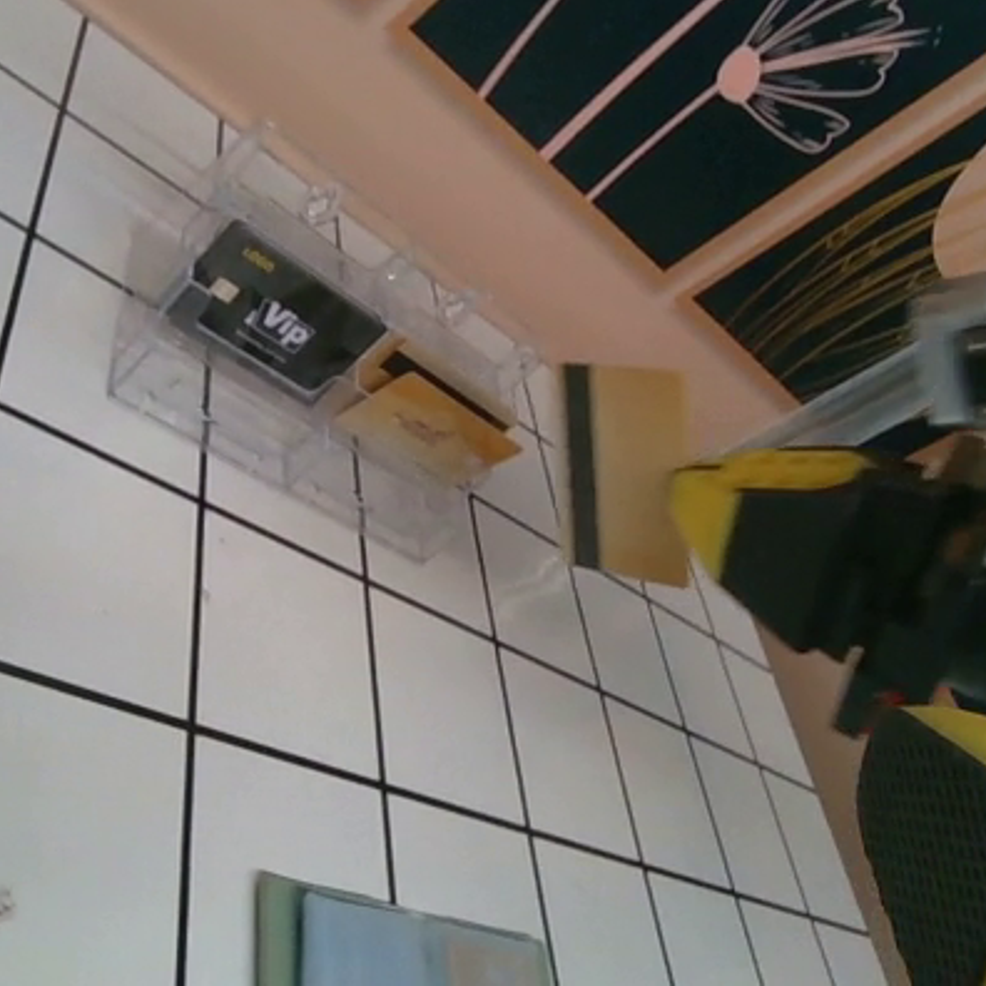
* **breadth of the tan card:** 38 millimeters
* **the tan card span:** 80 millimeters
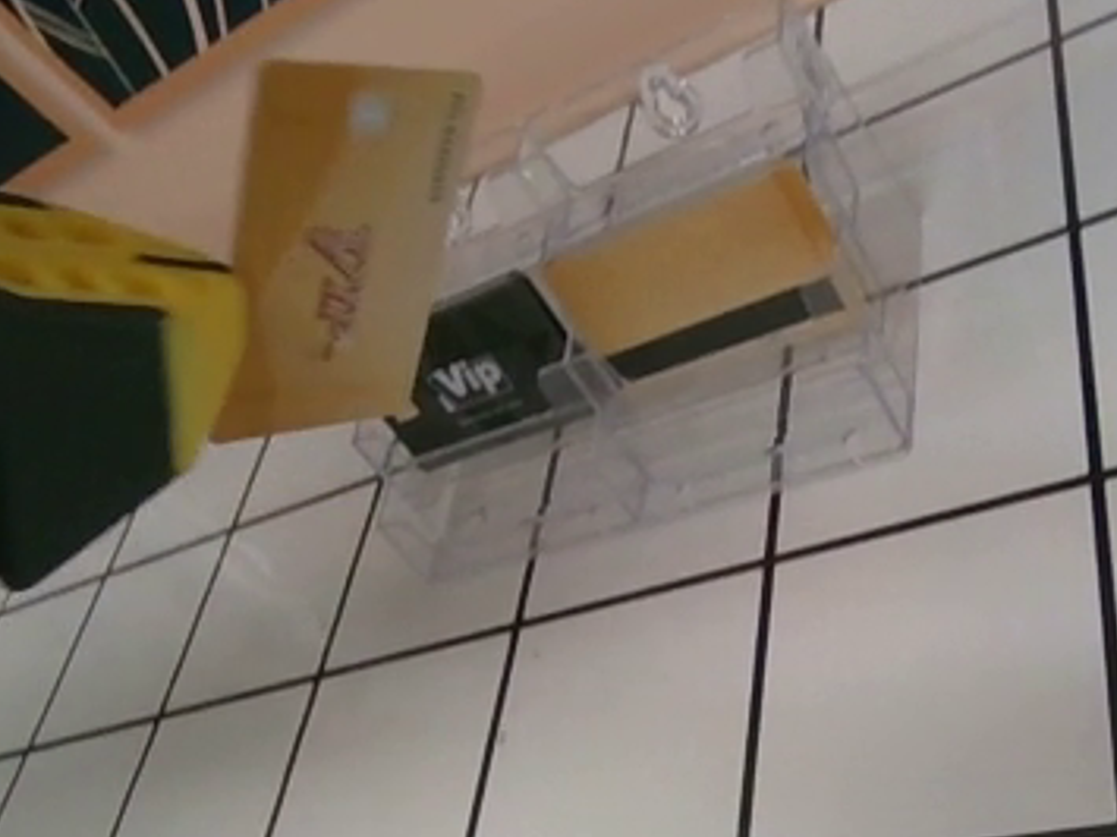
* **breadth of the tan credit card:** 41 millimeters
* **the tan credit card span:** 75 millimeters
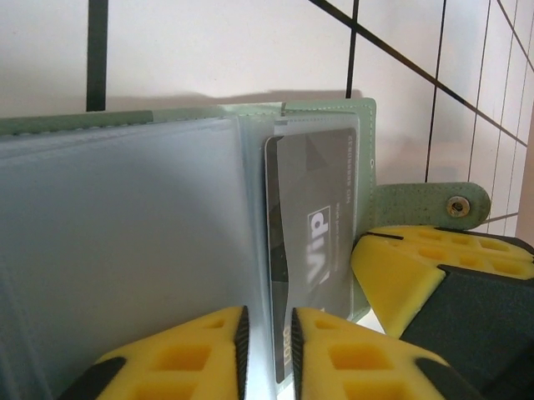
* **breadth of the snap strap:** 20 millimeters
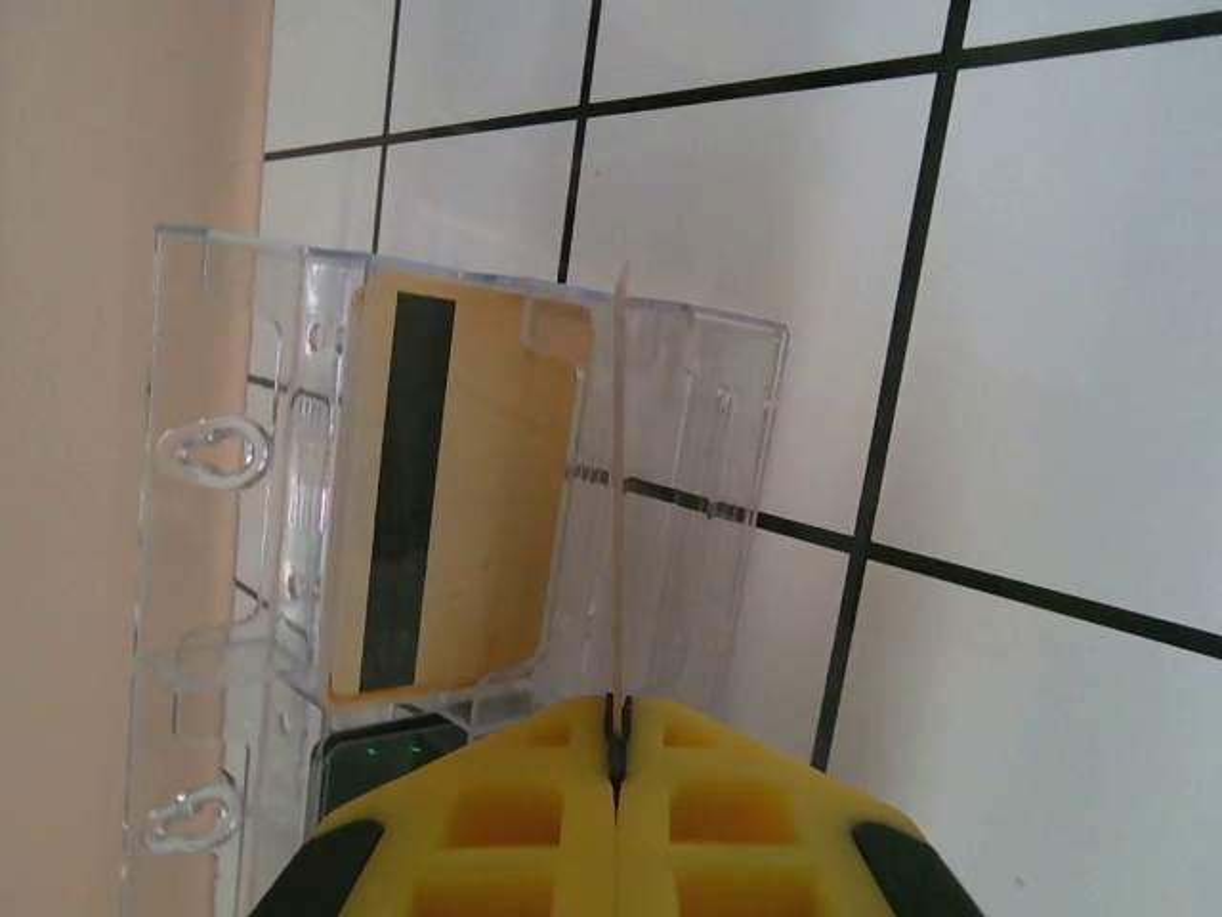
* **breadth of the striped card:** 52 millimeters
